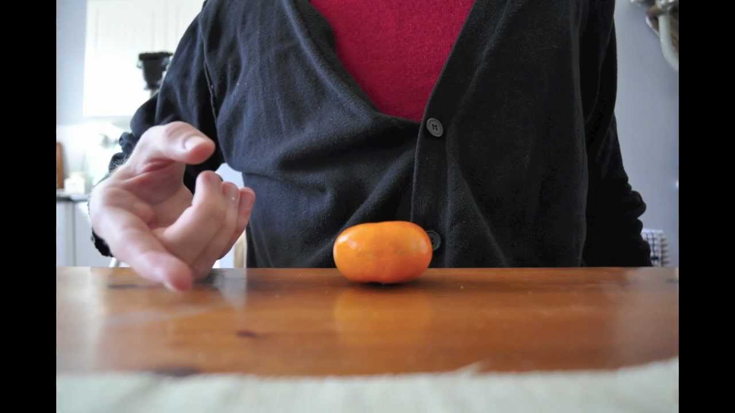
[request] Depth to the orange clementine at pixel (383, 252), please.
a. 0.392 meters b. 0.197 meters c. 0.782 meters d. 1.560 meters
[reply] a
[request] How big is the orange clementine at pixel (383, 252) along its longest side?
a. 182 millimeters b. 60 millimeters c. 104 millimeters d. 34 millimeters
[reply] b
